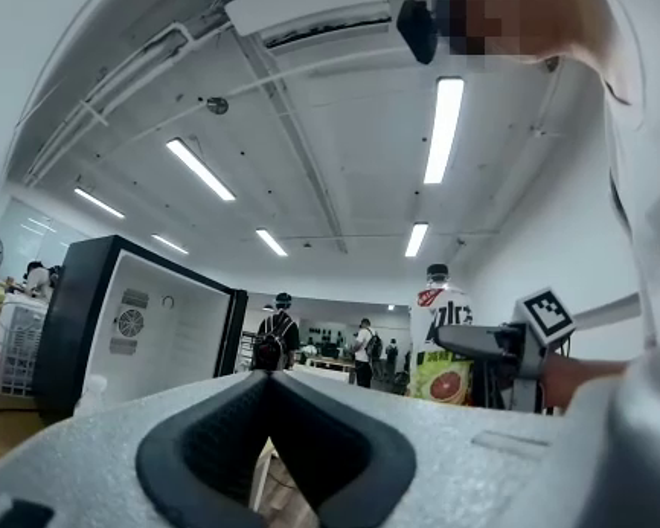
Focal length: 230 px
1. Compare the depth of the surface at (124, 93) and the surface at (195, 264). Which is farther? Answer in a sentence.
That would be the surface at (195, 264).
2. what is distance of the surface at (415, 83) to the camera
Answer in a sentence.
It's about 1.97 m away.
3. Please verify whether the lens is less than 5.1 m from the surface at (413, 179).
Yes
